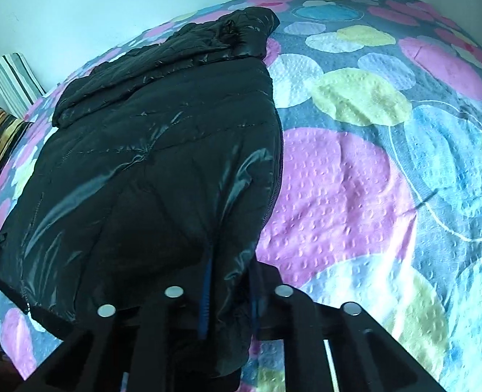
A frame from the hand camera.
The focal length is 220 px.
[INFO] sensor-to-jacket located at (x=226, y=174) distance: 5.1 in
[INFO] viewer distance to the spot at pixel (x=289, y=27): 12.2 in
[INFO] the spot at pixel (x=43, y=143) z-depth: 14.2 in
[INFO] greater camera distance (the spot at pixel (x=103, y=141), the spot at pixel (x=340, y=47)): the spot at pixel (x=340, y=47)
[INFO] farther one between the spot at pixel (x=112, y=242) and the spot at pixel (x=257, y=266): the spot at pixel (x=112, y=242)
